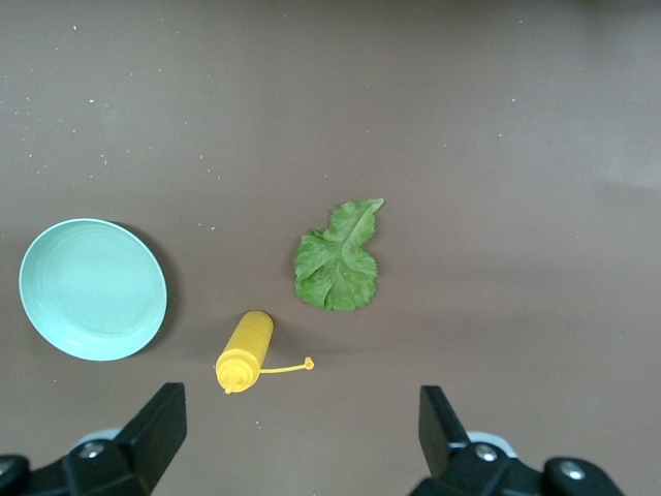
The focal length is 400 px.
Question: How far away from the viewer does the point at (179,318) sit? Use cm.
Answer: Around 56.7 cm

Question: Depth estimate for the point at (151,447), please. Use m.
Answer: Around 0.121 m

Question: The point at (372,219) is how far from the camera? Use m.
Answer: Around 0.528 m

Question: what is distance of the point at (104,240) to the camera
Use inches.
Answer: Around 21.2 in

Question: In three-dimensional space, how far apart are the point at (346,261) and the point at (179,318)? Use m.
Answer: Around 0.252 m

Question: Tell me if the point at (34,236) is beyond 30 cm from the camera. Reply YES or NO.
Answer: YES

